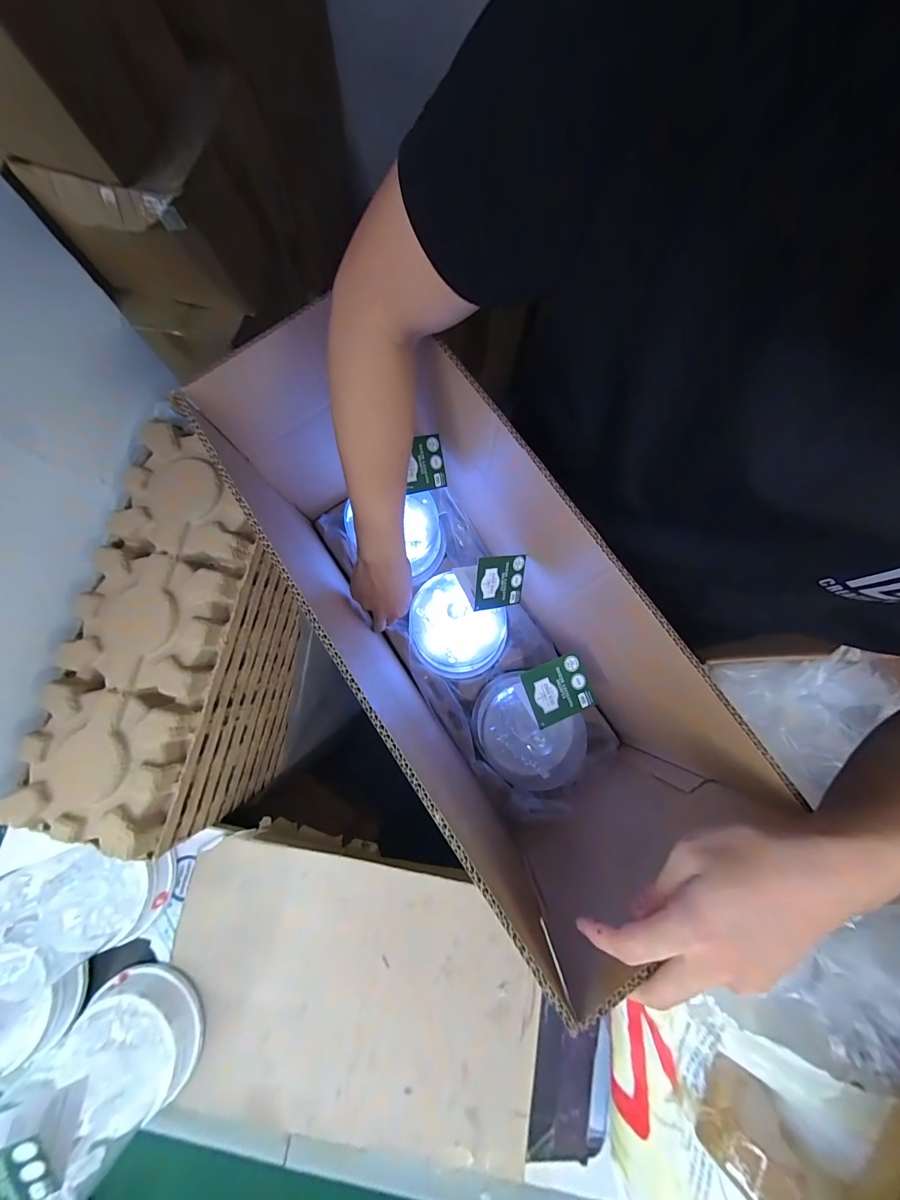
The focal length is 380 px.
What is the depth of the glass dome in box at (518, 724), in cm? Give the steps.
Edge pixels: (532, 669), (532, 792)
Physical span ≈ 15.4 cm
Span in pixels = 792 - 669 = 123 px
Distance from the camera = focal length · physical span / span in pixels = 380 · 15.4 / 123 = 47.6 cm
